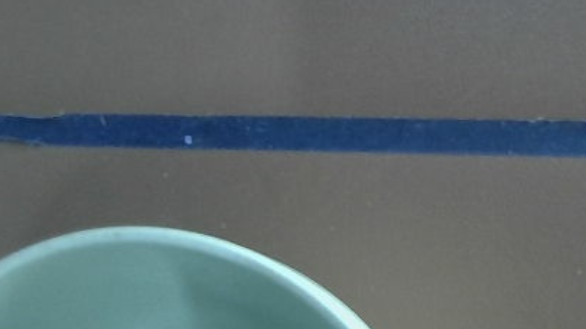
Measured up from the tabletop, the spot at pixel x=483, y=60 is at 0.0 cm.
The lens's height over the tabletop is 18.8 cm.
